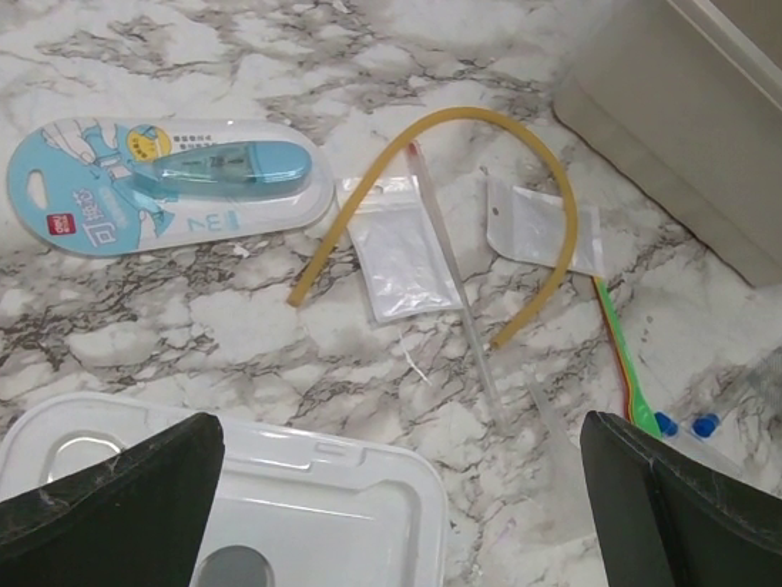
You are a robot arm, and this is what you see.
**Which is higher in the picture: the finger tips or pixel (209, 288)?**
Pixel (209, 288) is higher in the picture.

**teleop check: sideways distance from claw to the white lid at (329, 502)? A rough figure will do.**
Roughly 46 millimetres to the left for the white lid at (329, 502).

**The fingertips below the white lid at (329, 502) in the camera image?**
No.

